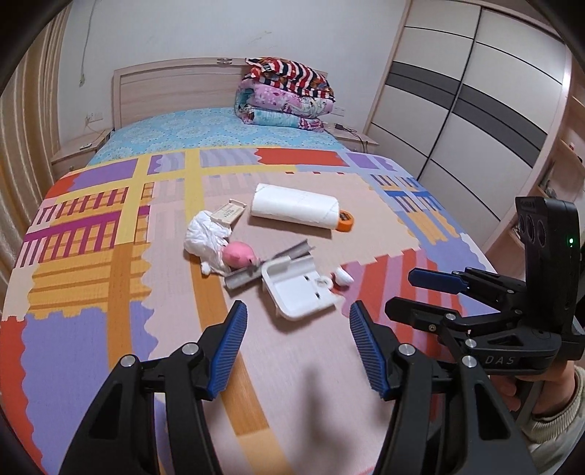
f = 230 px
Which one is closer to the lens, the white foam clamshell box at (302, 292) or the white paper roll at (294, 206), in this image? white foam clamshell box
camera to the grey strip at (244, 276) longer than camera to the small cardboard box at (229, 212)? no
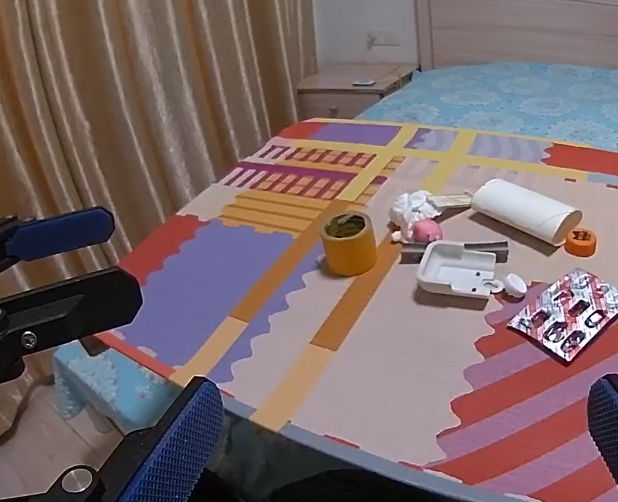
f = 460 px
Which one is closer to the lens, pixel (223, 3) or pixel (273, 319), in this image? pixel (273, 319)
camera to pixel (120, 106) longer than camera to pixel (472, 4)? no
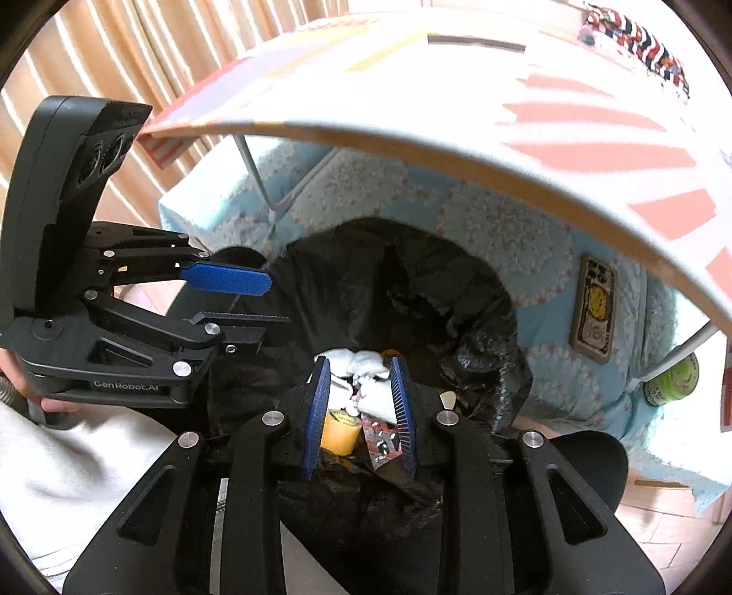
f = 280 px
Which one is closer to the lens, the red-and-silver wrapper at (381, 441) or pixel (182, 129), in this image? pixel (182, 129)
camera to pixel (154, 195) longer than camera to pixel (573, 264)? yes
